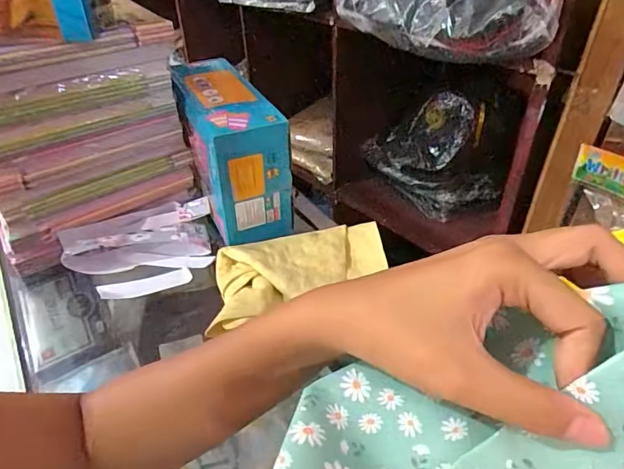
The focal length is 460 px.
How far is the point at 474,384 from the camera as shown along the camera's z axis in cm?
17.5

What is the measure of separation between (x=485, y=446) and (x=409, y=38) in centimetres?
51.6

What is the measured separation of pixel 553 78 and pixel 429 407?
45.1cm

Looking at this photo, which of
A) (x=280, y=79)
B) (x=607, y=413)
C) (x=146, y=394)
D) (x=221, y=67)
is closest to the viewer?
(x=607, y=413)

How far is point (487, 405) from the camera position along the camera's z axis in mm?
176

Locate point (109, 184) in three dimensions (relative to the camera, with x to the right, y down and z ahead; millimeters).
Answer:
(-231, -57, 521)

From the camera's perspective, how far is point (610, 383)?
165 millimetres

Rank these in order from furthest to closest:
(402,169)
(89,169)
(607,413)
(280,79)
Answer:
(280,79)
(402,169)
(89,169)
(607,413)

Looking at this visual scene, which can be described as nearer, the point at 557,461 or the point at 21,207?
the point at 557,461

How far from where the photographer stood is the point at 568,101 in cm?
50.3

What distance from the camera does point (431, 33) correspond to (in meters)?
0.544

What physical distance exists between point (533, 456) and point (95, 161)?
0.485 meters

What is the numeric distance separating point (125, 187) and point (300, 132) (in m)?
0.501

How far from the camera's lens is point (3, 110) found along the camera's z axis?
42.8 cm

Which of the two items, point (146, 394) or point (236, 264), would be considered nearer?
point (146, 394)

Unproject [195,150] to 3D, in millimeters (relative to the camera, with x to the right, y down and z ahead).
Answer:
(-142, -101, 556)

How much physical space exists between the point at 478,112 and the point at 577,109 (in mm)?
261

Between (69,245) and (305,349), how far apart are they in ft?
1.316

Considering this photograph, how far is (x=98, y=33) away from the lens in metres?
0.429

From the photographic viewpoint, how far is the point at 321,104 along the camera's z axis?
977mm

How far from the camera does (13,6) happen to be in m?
0.407

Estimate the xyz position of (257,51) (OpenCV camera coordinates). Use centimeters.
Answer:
(-10.7, -35.9, 89.8)

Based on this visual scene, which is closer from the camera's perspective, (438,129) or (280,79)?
(438,129)
